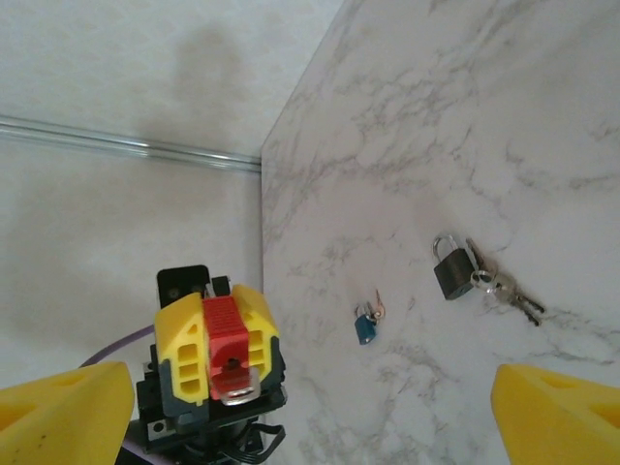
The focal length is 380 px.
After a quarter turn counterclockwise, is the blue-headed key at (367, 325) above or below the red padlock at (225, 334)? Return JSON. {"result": "above"}
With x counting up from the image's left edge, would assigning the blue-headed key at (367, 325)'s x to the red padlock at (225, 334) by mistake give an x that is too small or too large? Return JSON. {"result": "too large"}
